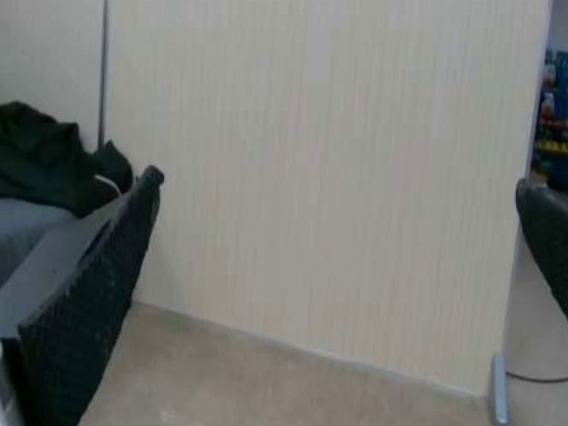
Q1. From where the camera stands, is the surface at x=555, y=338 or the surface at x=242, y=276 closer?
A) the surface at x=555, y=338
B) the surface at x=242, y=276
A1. B

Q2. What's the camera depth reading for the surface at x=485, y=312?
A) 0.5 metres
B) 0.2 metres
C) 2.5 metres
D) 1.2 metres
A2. D

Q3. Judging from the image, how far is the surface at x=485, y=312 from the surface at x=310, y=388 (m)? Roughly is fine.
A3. 0.5 metres

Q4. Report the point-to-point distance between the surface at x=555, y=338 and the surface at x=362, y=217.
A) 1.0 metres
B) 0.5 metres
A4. A

